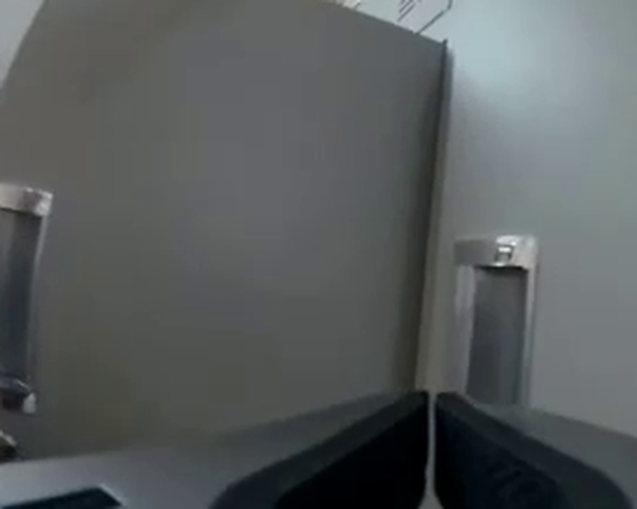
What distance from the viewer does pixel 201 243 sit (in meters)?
0.180

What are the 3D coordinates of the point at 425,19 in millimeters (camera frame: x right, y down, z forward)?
(74, -184, 231)

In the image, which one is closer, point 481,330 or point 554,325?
point 554,325

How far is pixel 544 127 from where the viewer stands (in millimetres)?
118

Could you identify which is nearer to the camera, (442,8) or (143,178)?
(143,178)

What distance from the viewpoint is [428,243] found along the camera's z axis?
0.195 metres

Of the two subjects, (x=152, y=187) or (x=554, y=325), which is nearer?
(x=554, y=325)

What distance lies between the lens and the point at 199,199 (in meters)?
0.180

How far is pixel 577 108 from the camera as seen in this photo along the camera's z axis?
0.338ft

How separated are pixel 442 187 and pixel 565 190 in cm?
8.2

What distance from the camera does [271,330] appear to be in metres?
0.184

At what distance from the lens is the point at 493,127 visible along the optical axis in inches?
5.84

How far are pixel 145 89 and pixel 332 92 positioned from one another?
100 millimetres

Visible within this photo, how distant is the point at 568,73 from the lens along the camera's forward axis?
0.107 meters

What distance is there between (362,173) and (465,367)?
0.115m

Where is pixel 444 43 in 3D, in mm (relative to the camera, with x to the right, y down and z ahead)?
(78, -144, 203)

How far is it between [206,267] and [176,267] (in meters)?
0.015

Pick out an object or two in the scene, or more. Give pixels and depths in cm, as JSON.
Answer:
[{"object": "handle", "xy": [495, 318], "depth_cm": 13.1}]
